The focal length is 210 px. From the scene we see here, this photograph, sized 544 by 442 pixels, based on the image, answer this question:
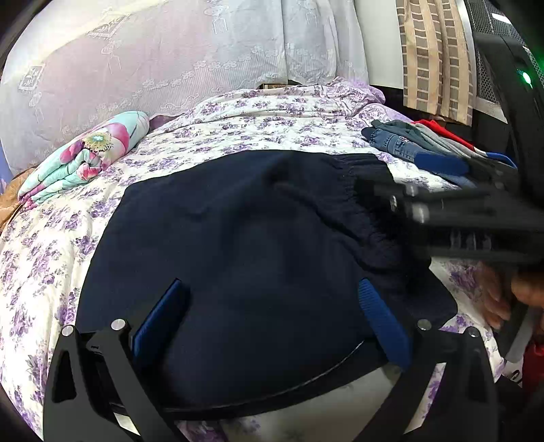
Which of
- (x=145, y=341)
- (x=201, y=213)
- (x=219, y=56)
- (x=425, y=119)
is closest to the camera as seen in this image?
(x=145, y=341)

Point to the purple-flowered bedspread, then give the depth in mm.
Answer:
(265, 129), 547 mm

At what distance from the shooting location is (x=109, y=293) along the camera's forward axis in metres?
0.10

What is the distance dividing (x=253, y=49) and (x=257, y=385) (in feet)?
2.98

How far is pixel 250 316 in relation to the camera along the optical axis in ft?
0.30

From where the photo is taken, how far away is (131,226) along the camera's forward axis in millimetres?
137

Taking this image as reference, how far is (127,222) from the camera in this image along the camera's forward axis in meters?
0.14

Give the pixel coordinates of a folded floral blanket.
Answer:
(84, 153)

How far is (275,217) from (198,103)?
2.578ft

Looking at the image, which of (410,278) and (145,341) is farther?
(410,278)

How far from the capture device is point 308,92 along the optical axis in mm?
709

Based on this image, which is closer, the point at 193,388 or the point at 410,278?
the point at 193,388

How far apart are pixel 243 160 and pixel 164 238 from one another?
0.279ft

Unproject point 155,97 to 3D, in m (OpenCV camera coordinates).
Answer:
(-0.460, -0.504, 0.632)

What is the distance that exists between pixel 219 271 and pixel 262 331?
0.137 feet

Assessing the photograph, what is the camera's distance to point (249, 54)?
0.61 meters

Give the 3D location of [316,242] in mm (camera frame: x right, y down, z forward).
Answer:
(28, 11, 123)

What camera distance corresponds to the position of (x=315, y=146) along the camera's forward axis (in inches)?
15.29

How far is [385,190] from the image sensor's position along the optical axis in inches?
3.97
